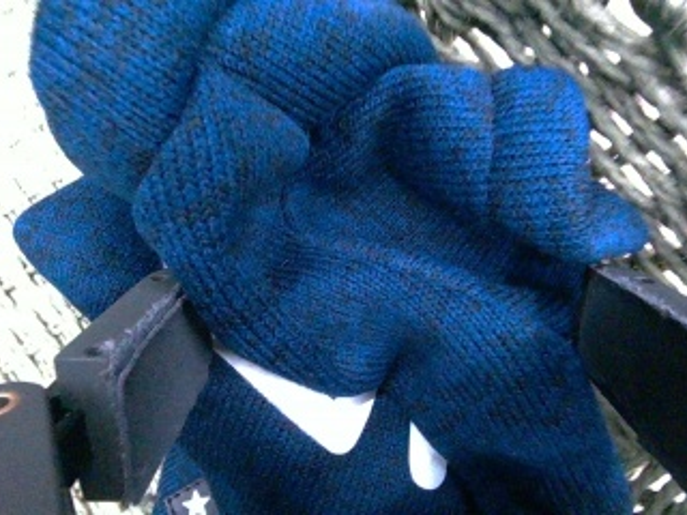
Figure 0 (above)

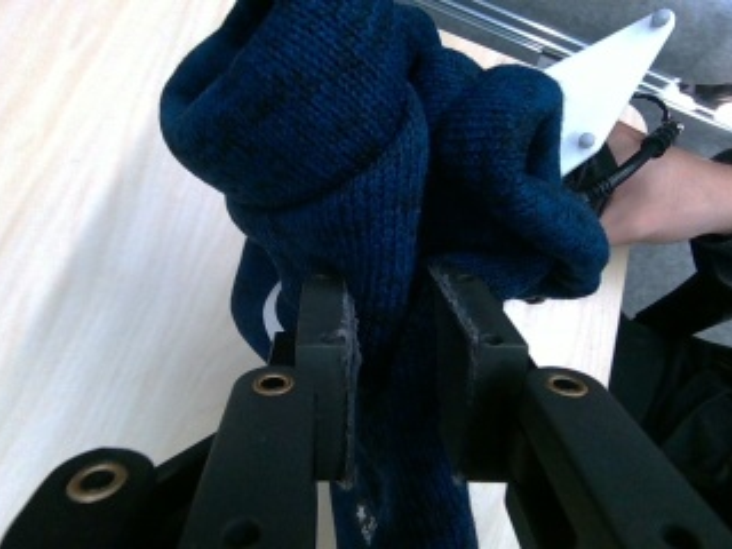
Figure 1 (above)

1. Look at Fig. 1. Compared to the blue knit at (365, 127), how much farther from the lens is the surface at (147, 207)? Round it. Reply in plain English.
The surface at (147, 207) is farther by 9 inches.
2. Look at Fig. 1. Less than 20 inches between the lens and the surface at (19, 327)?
Yes
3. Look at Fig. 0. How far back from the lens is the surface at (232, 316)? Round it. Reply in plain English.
Around 3 inches.
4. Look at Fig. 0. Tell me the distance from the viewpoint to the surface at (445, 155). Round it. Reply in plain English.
Roughly 3 inches from the viewpoint.
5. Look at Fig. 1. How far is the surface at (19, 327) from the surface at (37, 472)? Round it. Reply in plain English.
Around 3 inches.
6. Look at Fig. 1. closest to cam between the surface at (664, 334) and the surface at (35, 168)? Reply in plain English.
Should be the surface at (35, 168).
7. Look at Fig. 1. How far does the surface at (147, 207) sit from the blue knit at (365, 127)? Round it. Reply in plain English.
Looks like 11 inches.
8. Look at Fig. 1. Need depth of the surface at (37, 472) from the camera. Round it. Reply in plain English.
Maybe 11 inches.
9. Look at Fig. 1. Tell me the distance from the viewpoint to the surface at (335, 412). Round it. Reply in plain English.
Approximately 3 inches.
